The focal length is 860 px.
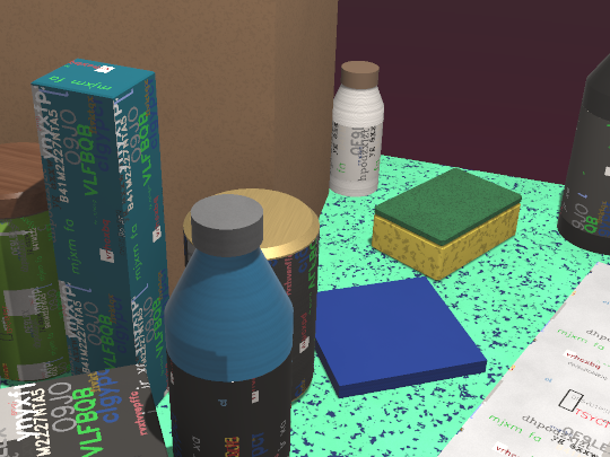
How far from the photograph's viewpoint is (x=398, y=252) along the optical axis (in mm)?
628

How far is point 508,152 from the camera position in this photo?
285.5 cm

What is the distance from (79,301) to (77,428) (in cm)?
7.8

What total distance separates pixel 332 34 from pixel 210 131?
18.6cm

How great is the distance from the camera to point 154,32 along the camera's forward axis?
46.7 centimetres

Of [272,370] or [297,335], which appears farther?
[297,335]

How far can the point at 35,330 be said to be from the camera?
0.483m

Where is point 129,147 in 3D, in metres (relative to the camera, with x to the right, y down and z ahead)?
(-0.083, -0.038, 0.402)

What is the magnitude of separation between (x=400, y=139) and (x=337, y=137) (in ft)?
7.409

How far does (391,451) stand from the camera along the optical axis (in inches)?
18.38

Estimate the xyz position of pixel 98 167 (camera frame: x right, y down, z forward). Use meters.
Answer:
(-0.097, -0.029, 0.402)

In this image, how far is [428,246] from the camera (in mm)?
604

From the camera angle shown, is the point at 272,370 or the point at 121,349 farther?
the point at 121,349

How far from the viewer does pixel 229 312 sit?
1.160ft

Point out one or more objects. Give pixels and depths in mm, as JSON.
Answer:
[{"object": "bottle", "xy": [229, 357], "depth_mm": 357}, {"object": "box", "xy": [106, 214], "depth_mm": 415}, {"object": "tile", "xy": [391, 337], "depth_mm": 538}]

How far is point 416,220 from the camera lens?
61.5cm

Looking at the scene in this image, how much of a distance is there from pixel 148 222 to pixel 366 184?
0.311m
